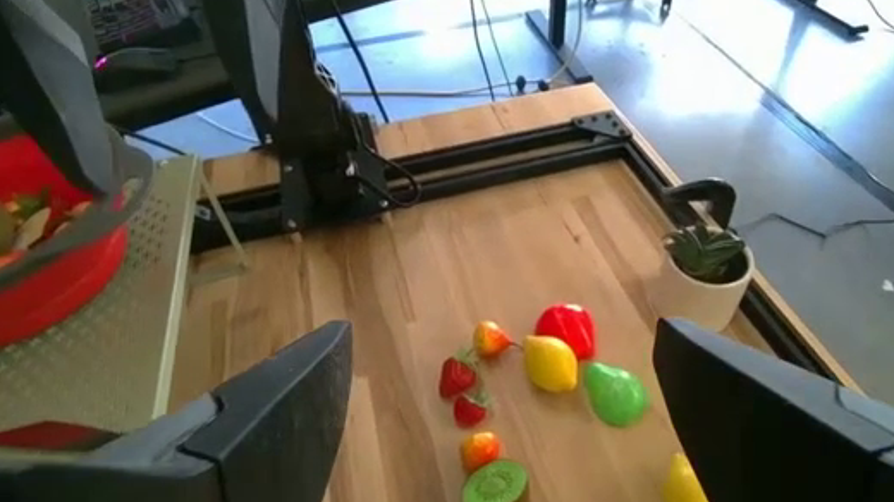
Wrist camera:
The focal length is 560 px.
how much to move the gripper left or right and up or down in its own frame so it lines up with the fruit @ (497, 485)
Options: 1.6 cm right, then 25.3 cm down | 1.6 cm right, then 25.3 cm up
1.6 cm right, then 25.3 cm down

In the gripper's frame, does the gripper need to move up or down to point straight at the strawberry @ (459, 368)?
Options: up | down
down

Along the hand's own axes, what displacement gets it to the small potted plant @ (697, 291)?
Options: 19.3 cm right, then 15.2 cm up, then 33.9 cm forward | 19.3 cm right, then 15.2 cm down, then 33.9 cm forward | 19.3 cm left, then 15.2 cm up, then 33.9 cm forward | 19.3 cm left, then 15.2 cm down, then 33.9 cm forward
19.3 cm right, then 15.2 cm down, then 33.9 cm forward

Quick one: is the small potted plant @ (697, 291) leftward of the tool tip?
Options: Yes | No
No

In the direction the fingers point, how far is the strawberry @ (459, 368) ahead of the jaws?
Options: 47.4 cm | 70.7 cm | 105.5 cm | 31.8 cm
31.8 cm

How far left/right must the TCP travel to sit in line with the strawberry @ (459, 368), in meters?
0.012 m left

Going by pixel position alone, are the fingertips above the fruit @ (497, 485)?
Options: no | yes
yes

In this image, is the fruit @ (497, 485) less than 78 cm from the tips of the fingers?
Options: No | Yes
Yes

